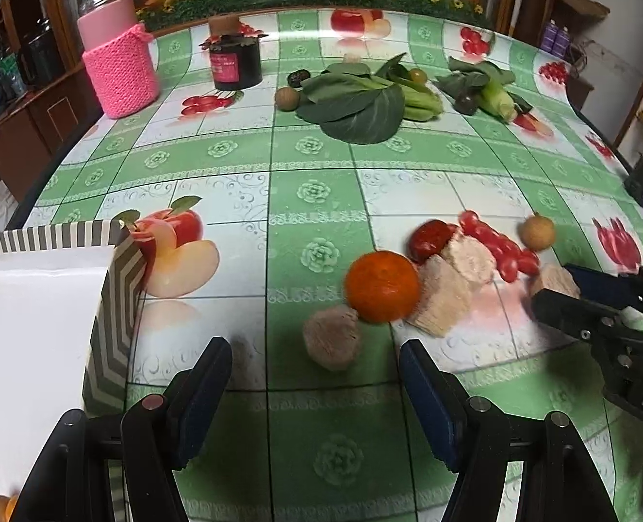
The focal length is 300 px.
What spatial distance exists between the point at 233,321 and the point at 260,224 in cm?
6.1

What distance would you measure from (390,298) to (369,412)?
0.164ft

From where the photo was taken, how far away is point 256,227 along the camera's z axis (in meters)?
0.170

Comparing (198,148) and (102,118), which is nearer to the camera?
(198,148)

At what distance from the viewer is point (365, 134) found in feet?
0.726

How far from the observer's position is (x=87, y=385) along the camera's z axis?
0.080 m

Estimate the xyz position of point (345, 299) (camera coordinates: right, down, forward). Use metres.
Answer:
(0.012, 0.019, 0.145)

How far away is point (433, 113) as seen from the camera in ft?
0.794

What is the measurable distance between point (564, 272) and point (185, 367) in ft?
0.695

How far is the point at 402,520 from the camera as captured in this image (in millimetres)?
85

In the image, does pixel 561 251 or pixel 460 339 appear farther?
pixel 561 251

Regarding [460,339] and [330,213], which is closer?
[460,339]

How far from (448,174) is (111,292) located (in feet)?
0.740

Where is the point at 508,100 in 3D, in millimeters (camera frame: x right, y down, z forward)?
(212, -184, 254)

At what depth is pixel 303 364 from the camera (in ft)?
0.416

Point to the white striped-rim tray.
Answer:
(27, 304)

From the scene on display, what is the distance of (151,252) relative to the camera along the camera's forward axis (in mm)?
159

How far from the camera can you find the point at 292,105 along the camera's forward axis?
9.58 inches
